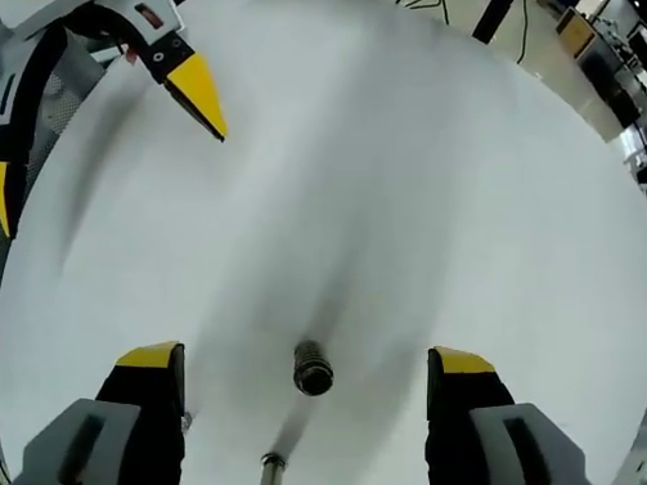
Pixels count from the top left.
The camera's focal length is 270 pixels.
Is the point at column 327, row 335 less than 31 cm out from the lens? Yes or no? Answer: Yes
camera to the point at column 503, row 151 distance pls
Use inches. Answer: 7.9 in
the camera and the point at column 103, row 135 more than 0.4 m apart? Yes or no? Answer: No
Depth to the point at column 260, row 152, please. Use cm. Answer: 17.3 cm
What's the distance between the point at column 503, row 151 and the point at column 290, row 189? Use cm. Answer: 19.7 cm
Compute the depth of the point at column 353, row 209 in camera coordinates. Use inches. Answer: 6.7 in
